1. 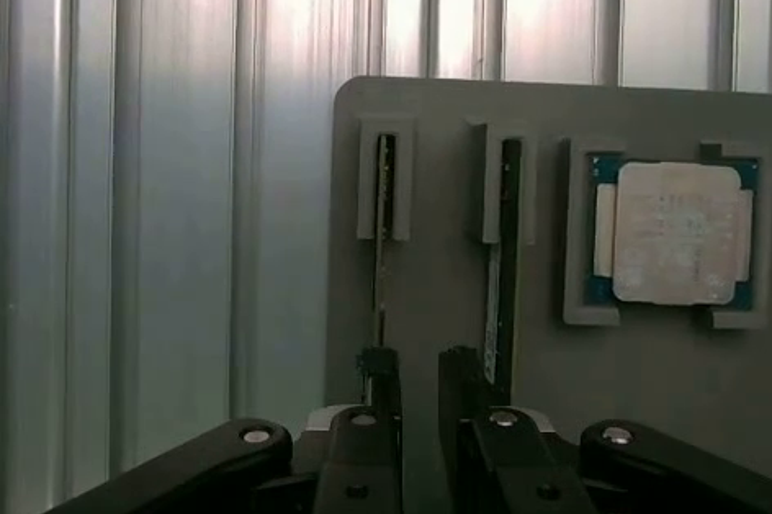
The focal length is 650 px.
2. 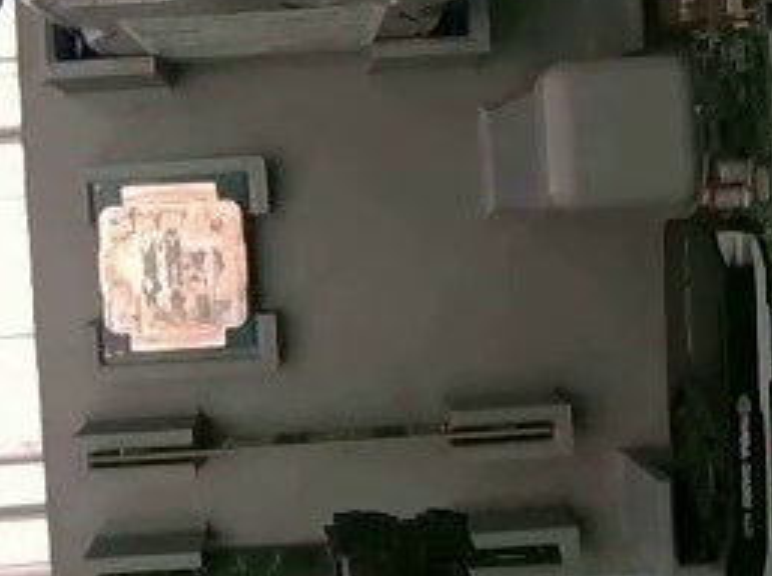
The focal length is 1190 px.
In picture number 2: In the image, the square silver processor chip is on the left.
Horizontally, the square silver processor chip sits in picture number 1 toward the right.
